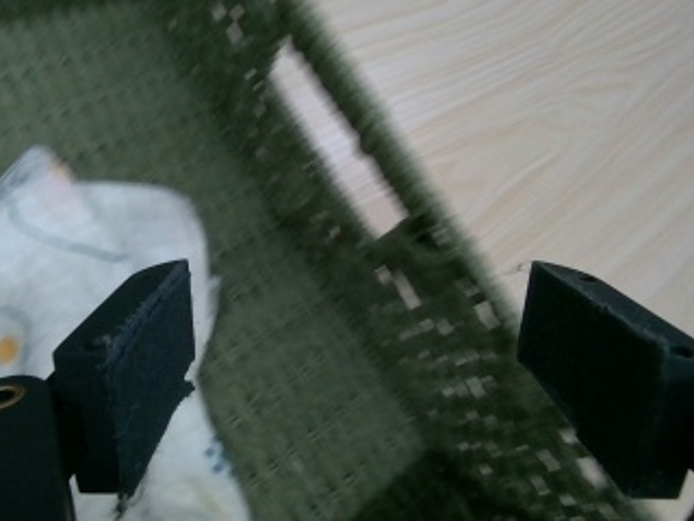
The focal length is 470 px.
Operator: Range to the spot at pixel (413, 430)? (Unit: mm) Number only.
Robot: 247
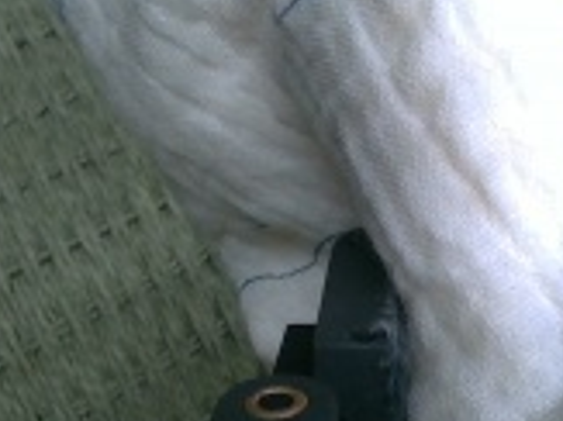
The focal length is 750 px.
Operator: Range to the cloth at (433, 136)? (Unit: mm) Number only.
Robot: 79
